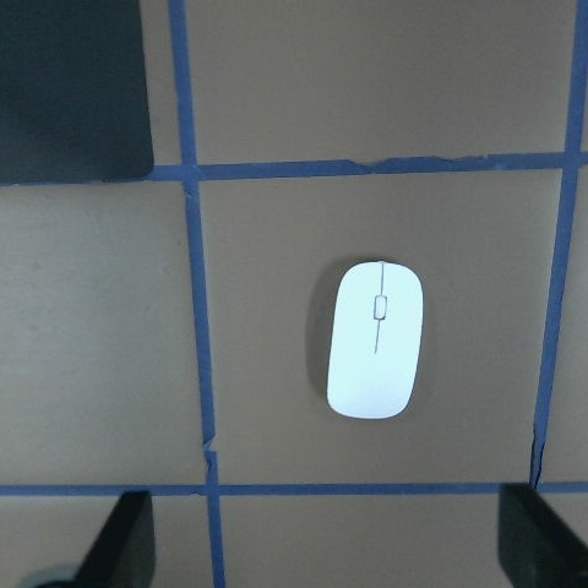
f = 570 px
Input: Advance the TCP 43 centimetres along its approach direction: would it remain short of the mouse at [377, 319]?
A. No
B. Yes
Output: A
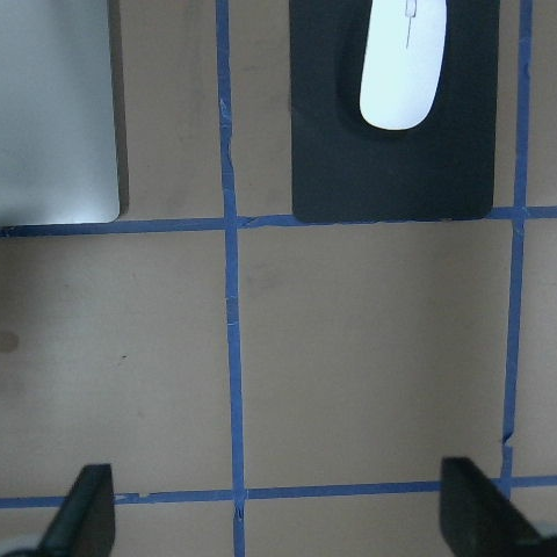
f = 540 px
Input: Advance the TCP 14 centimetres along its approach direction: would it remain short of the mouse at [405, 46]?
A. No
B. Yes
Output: B
